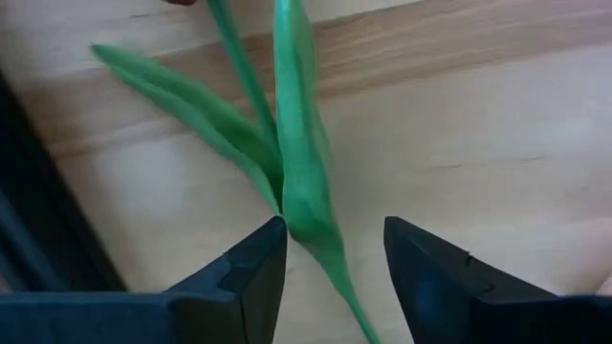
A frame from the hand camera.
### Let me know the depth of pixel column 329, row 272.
12.6 cm

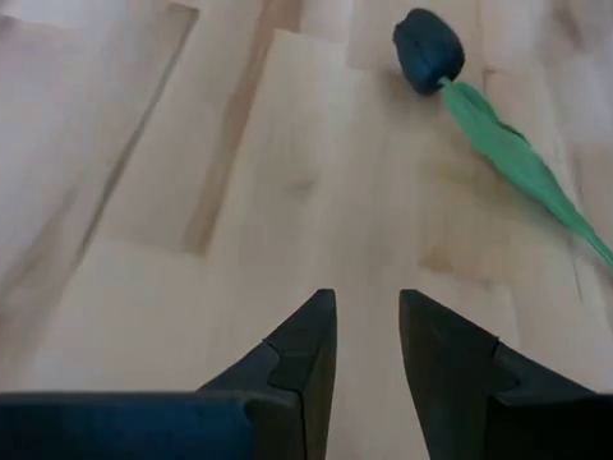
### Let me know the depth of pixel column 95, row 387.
13.5 cm

